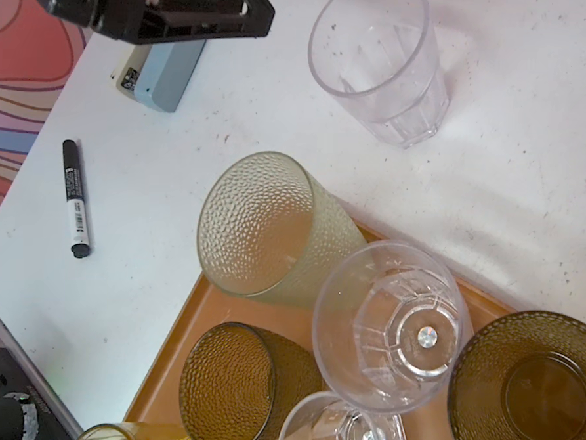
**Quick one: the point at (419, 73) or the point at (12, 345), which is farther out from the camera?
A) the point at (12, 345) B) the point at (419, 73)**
A

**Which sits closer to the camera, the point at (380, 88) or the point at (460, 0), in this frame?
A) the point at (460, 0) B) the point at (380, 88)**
B

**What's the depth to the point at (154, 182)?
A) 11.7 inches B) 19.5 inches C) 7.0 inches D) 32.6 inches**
B

